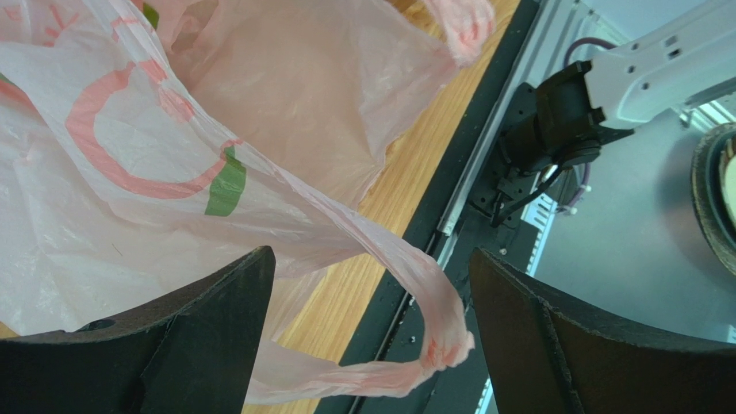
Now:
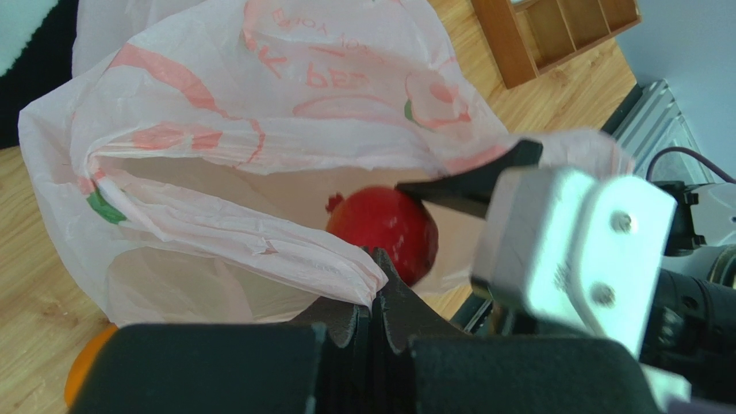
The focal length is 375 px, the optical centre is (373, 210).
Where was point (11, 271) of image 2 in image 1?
out of view
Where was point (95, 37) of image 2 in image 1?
out of view
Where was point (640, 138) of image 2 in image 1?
[549, 52]
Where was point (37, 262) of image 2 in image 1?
out of view
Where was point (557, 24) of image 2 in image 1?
out of view
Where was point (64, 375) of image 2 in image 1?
out of view
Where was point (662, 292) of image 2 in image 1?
moved
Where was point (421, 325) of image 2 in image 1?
on the gripper
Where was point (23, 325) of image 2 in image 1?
out of view
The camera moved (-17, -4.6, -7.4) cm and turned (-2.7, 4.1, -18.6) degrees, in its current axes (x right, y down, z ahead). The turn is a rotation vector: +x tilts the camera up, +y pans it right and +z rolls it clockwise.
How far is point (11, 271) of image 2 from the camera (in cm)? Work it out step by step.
Same point in image 1: out of view, so can't triangulate
Depth by eye ≈ 27.8 cm
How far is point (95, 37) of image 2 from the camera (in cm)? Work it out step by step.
Same point in image 1: out of view, so can't triangulate
Depth by eye ≈ 26.7 cm
